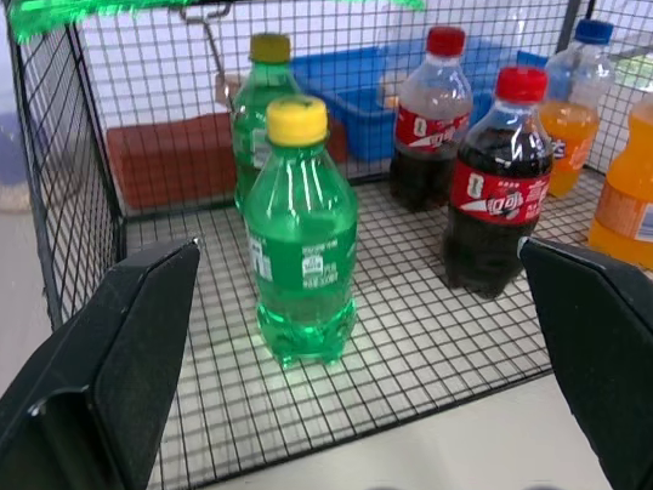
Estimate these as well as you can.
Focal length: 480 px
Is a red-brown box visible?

Yes

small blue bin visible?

Yes

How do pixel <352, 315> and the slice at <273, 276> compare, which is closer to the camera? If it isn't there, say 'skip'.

skip

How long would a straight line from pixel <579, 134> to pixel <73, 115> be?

40.9 cm or so.

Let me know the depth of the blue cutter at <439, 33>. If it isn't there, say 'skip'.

skip

